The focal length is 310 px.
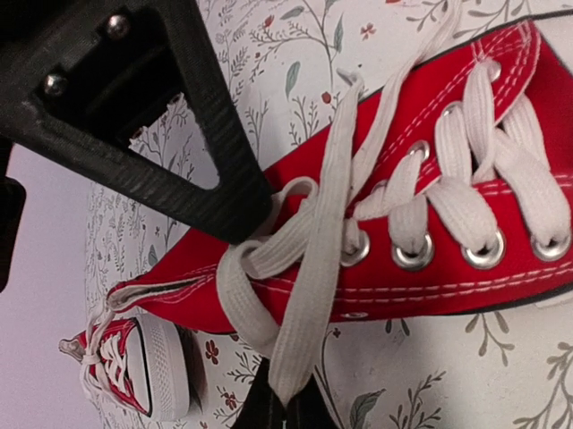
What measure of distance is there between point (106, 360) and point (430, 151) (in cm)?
29.7

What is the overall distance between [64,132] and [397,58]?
13.8 centimetres

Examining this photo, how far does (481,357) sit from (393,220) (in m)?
0.07

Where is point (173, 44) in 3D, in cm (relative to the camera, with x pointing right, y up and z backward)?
(-3.0, 4.5, -7.1)

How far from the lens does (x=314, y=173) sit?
0.361 ft

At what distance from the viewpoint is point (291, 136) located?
16.8 centimetres

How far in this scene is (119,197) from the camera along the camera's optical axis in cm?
38.2

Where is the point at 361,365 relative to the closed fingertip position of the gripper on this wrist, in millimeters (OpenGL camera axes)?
(33, -15, -23)

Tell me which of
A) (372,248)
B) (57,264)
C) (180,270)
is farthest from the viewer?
(57,264)

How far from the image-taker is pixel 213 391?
7.10 inches

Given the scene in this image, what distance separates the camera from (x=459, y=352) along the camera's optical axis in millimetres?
91

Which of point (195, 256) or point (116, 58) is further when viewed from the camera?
point (195, 256)

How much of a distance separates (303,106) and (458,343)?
14.0 cm

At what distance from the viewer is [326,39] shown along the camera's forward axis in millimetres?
161

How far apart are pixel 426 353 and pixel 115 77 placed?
14.1 centimetres

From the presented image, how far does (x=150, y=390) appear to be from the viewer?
15.3 centimetres

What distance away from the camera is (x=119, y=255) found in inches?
13.65

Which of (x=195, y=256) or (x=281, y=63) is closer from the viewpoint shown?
(x=195, y=256)

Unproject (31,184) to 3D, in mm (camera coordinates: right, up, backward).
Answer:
(-516, 52, -477)

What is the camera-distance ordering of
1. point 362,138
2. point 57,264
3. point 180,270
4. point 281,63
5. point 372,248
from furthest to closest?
point 57,264, point 281,63, point 180,270, point 362,138, point 372,248

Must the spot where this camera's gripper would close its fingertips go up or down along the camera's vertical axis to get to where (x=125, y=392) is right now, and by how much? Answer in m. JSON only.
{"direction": "down", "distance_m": 0.090}

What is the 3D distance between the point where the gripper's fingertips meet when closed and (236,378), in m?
0.10

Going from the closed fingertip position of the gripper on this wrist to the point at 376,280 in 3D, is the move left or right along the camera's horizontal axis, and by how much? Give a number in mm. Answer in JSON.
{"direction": "right", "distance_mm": 21}

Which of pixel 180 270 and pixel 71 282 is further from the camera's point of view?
pixel 71 282

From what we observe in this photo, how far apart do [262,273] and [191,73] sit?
59 mm

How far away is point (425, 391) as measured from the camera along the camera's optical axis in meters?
0.10

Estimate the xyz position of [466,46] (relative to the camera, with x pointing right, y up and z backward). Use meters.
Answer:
(0.059, 0.053, -0.076)
